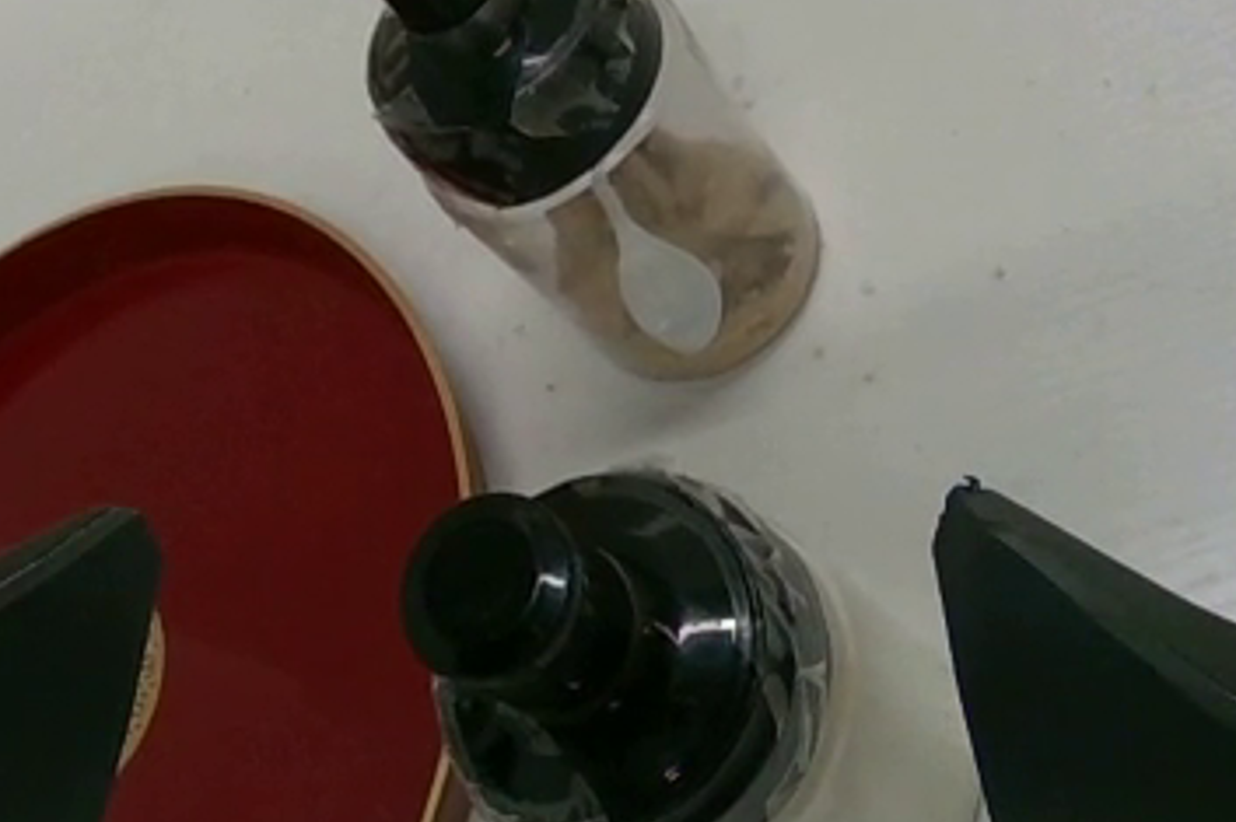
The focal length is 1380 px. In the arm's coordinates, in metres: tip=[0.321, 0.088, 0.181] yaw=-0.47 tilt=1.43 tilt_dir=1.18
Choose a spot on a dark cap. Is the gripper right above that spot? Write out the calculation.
Dark cap: pixel (688, 687)
Spot straight below the gripper: (744, 667)
Error right in the picture ~ -0.007 m
Error up in the picture ~ -0.002 m
Picture right, in the arm's axes = (cos(yaw), sin(yaw)) = (cos(-0.47), sin(-0.47)) = (0.892, -0.453)
Picture up, in the arm's axes = (-sin(yaw), cos(yaw)) = (0.453, 0.892)
Move = error right * picture right + error up * picture up = -0.007 * (0.892, -0.453) + (-0.002) * (0.453, 0.892) = (-0.007, 0.001) m
New position = tip + move = (0.321, 0.088) + (-0.007, 0.001) = (0.314, 0.089) m
Distance to move = sqrt((-0.007)**2 + 0.001**2) = 0.007 m
Lined up (within 0.02 m)? 0.007 < 0.02, so yes
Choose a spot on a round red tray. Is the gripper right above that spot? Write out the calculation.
Round red tray: pixel (215, 411)
Spot straight below the gripper: (744, 667)
Error right in the picture ~ -0.202 m
Error up in the picture ~ 0.137 m
Picture right, in the arm's axes = (cos(yaw), sin(yaw)) = (cos(-0.47), sin(-0.47)) = (0.892, -0.453)
Picture up, in the arm's axes = (-sin(yaw), cos(yaw)) = (0.453, 0.892)
Move = error right * picture right + error up * picture up = -0.202 * (0.892, -0.453) + 0.137 * (0.453, 0.892) = (-0.118, 0.214) m
New position = tip + move = (0.321, 0.088) + (-0.118, 0.214) = (0.203, 0.302) m
Distance to move = sqrt((-0.118)**2 + 0.214**2) = 0.244 m
Lined up (within 0.02 m)? 0.244 >= 0.02, so no
